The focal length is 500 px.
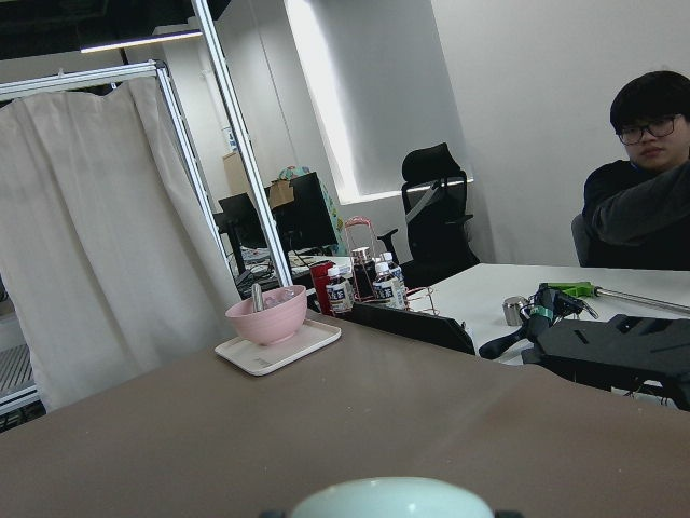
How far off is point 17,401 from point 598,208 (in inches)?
71.61

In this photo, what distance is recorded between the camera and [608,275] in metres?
1.256

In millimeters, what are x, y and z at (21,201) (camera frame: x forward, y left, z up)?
(1615, 1056, 182)

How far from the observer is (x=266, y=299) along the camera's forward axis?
1271mm

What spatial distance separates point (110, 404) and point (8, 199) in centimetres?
92.4

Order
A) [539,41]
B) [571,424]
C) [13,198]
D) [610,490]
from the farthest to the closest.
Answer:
[539,41], [13,198], [571,424], [610,490]

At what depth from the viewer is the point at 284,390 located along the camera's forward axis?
887 millimetres

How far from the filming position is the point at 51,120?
1.647 metres

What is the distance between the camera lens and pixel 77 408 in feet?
3.647

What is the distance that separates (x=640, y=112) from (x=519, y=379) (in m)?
0.905

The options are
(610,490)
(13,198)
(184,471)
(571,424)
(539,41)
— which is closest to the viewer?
(610,490)

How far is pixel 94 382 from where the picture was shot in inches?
66.24

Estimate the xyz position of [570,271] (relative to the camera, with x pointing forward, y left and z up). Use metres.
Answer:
(1.371, -0.617, -0.038)

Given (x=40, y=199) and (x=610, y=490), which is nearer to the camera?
(x=610, y=490)

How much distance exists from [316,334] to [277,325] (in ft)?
0.301

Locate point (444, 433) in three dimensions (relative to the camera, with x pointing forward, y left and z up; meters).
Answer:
(0.619, -0.122, -0.218)

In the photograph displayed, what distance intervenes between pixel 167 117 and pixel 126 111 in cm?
13.8

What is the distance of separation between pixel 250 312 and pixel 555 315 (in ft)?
2.278

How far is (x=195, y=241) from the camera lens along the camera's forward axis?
181.3 cm

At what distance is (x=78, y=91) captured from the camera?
1748 mm

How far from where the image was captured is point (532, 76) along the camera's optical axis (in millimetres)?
2635

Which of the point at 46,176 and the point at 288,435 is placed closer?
the point at 288,435

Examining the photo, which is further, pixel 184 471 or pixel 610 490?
pixel 184 471
